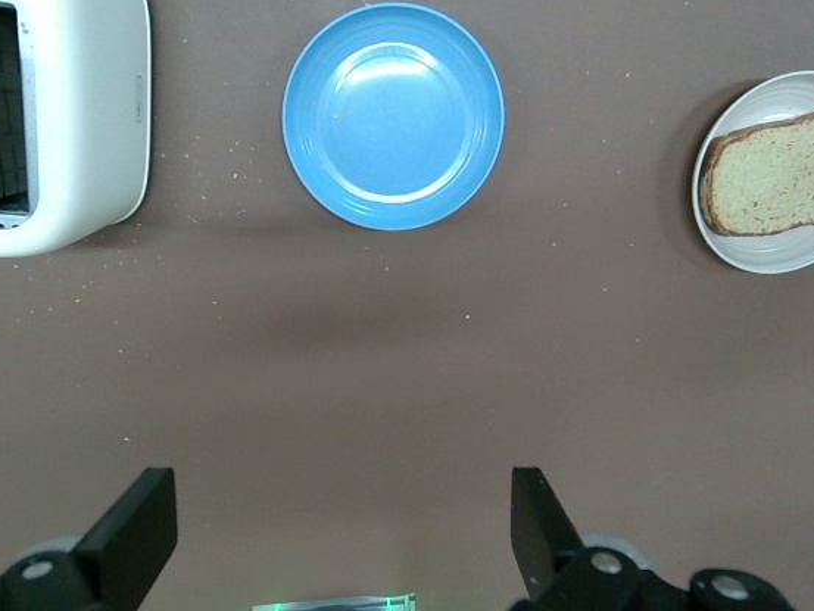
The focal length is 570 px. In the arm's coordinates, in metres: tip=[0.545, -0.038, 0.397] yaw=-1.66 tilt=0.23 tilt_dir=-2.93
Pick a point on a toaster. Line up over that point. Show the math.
Toaster: pixel (68, 81)
Where the gripper would land: (342, 208)
Offset right in the picture ≈ -0.169 m
Offset up in the picture ≈ 0.115 m
Picture right, in the arm's axes = (cos(yaw), sin(yaw)) = (cos(-1.66), sin(-1.66)) = (-0.089, -0.996)
Picture up, in the arm's axes = (-sin(yaw), cos(yaw)) = (0.996, -0.089)
Move = offset right * picture right + offset up * picture up = -0.169 * (-0.089, -0.996) + 0.115 * (0.996, -0.089) = (0.130, 0.158) m
Target = tip + move = (0.545, -0.038) + (0.130, 0.158) = (0.675, 0.120) m
Distance to move = sqrt(0.130^2 + 0.158^2) = 0.205 m
Lined up before moving (within 0.02 m)? 0.205 >= 0.02, so no
